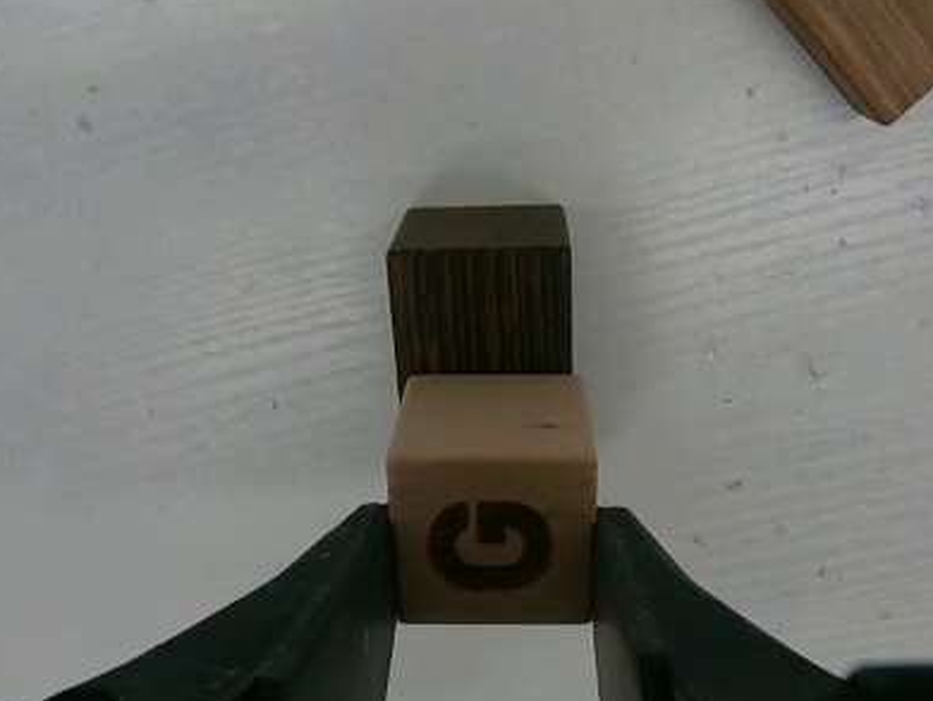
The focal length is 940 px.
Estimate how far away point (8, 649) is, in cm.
21.6
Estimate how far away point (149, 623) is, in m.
0.21
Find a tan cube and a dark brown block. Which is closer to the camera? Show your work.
Tan cube: pixel (491, 455), depth ~ 12.8 cm
Dark brown block: pixel (477, 271), depth ~ 14.9 cm
Comparison: 12.8 < 14.9
Answer: tan cube
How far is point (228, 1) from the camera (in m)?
0.16
